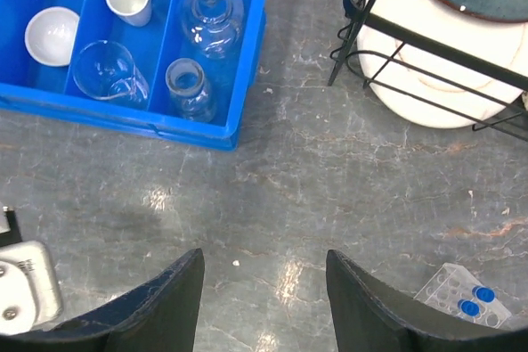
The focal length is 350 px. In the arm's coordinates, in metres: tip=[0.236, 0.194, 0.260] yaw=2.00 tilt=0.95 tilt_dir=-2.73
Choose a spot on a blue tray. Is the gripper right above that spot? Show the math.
Blue tray: pixel (119, 114)
Where the gripper would land: (261, 246)
Gap right in the picture: about -0.128 m
Gap up in the picture: about 0.122 m
Picture right, in the arm's axes = (cos(yaw), sin(yaw)) = (cos(2.00), sin(2.00)) = (-0.416, 0.909)
Picture up, in the arm's axes = (-sin(yaw), cos(yaw)) = (-0.909, -0.416)
Move = gap right * picture right + gap up * picture up = -0.128 * (-0.416, 0.909) + 0.122 * (-0.909, -0.416) = (-0.058, -0.167) m
Goal = tip + move = (0.236, 0.194) + (-0.058, -0.167) = (0.178, 0.027) m
Length of the move = sqrt((-0.058)^2 + (-0.167)^2) = 0.177 m
Lined up (within 0.02 m)? 0.177 >= 0.02, so no
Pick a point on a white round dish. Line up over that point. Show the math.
White round dish: pixel (52, 34)
Where the gripper would land: (261, 246)
Gap right in the picture: about -0.226 m
Gap up in the picture: about 0.232 m
Picture right, in the arm's axes = (cos(yaw), sin(yaw)) = (cos(2.00), sin(2.00)) = (-0.416, 0.909)
Picture up, in the arm's axes = (-sin(yaw), cos(yaw)) = (-0.909, -0.416)
Move = gap right * picture right + gap up * picture up = -0.226 * (-0.416, 0.909) + 0.232 * (-0.909, -0.416) = (-0.117, -0.302) m
Goal = tip + move = (0.236, 0.194) + (-0.117, -0.302) = (0.119, -0.108) m
Length of the move = sqrt((-0.117)^2 + (-0.302)^2) = 0.324 m
Lined up to begin with (within 0.02 m)? 0.324 >= 0.02, so no
